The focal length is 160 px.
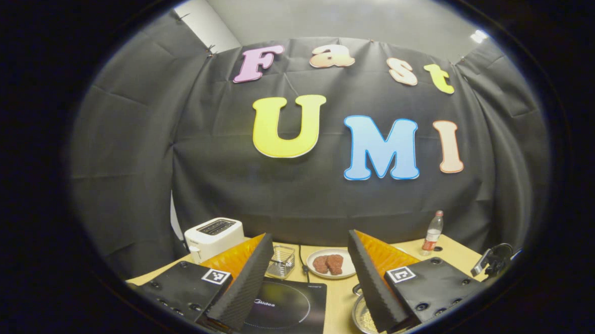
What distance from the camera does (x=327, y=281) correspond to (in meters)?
0.394

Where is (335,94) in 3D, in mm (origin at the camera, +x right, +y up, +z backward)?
(178, 395, -688)

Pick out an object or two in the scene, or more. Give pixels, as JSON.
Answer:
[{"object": "cooktop", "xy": [286, 308]}]

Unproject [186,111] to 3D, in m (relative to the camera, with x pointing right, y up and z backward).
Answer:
(-0.689, 0.381, -0.765)

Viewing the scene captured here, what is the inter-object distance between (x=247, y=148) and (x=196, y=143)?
1.055 feet

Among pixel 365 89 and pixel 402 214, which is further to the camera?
pixel 365 89

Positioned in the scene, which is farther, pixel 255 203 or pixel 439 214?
pixel 255 203

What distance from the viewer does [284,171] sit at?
0.696m

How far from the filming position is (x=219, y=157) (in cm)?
72.8

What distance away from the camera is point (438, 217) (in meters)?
0.428

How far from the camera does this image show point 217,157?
2.395ft

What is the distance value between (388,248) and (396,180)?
64.2 cm

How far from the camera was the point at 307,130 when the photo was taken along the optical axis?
0.690 m

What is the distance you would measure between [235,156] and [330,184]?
1.505ft

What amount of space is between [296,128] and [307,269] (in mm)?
652

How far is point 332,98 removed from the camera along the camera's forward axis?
0.689 metres

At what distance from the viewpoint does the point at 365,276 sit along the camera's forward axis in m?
0.074

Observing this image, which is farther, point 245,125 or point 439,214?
point 245,125
